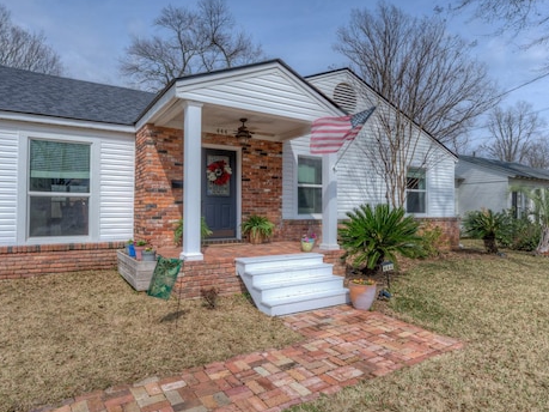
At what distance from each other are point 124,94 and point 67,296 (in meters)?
5.73

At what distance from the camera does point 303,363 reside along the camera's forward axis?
3205 millimetres

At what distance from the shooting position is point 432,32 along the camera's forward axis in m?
9.24

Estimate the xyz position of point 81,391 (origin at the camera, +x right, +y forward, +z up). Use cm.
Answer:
(-150, 268, -144)

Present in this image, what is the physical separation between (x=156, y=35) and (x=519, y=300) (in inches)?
857

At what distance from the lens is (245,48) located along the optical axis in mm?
21021

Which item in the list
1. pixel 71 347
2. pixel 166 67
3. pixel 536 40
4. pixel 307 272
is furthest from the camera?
pixel 166 67

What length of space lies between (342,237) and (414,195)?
18.8 feet

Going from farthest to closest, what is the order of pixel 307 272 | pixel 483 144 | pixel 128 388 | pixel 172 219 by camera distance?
pixel 483 144
pixel 172 219
pixel 307 272
pixel 128 388

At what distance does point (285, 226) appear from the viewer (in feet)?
27.5

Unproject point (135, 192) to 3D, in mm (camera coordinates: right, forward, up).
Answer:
(-2889, 7167, 289)

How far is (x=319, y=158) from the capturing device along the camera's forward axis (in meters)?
9.05

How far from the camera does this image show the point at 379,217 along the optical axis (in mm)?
6102

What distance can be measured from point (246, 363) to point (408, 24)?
31.5 ft

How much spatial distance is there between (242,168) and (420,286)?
437 centimetres

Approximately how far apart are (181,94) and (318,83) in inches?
225

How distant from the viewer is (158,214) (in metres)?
6.76

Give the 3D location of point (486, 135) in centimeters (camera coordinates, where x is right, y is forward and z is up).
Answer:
(1961, 3222, 649)

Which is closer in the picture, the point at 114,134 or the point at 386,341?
the point at 386,341

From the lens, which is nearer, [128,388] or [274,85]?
[128,388]

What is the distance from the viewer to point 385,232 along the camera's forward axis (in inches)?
234

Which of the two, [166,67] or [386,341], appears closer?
[386,341]

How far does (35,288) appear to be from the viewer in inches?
220
